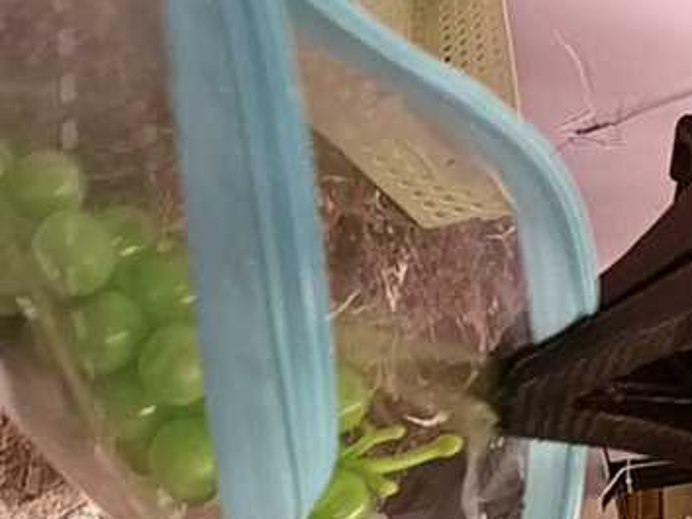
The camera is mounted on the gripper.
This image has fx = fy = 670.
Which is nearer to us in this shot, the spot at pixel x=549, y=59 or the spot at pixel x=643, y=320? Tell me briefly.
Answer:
The nearer one is the spot at pixel x=643, y=320.
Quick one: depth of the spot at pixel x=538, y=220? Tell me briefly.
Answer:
Estimated at 11.5 centimeters.
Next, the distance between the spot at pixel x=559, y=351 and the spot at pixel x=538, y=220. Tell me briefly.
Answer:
roughly 2.6 centimeters
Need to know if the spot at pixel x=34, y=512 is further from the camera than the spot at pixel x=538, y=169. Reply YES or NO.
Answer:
YES
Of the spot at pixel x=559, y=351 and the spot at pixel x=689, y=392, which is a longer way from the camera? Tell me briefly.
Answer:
The spot at pixel x=689, y=392 is further.
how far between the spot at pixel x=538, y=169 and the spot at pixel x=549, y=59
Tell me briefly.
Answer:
It comes to 62.8 centimeters.
